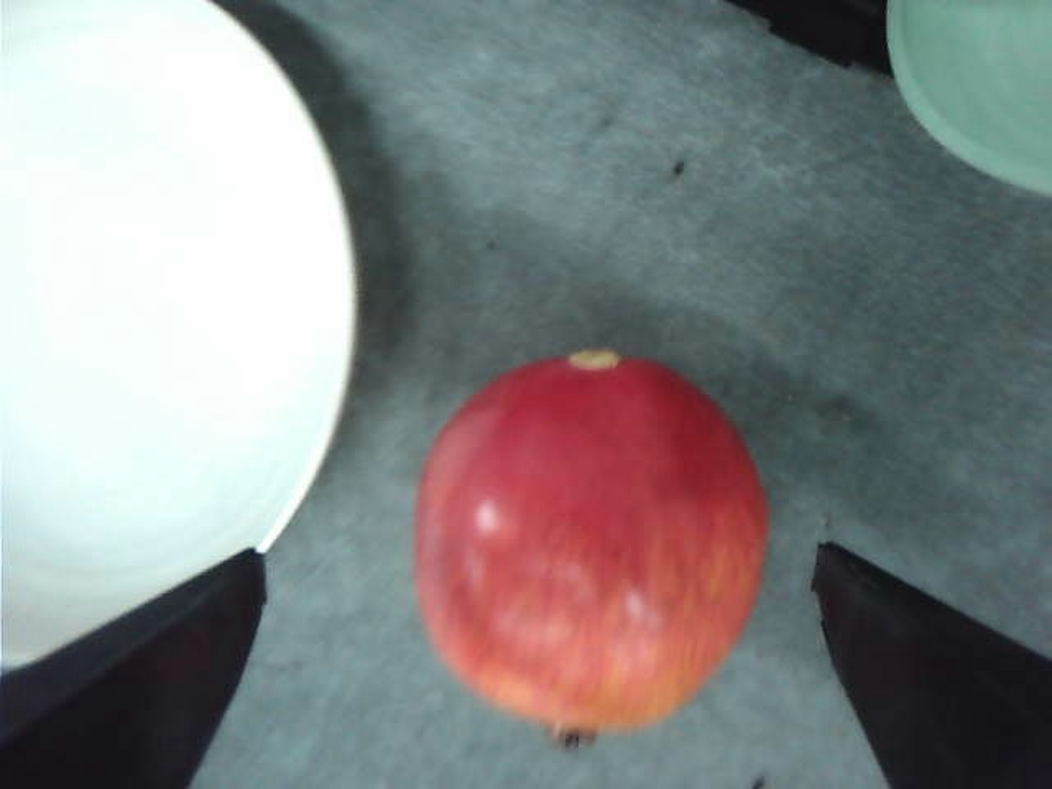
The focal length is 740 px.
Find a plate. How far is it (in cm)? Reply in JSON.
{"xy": [176, 253], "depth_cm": 22.4}
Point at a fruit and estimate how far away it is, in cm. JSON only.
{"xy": [594, 508], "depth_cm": 13.7}
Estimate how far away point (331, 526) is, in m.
0.222
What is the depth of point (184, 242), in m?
0.223
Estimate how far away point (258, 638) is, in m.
0.111
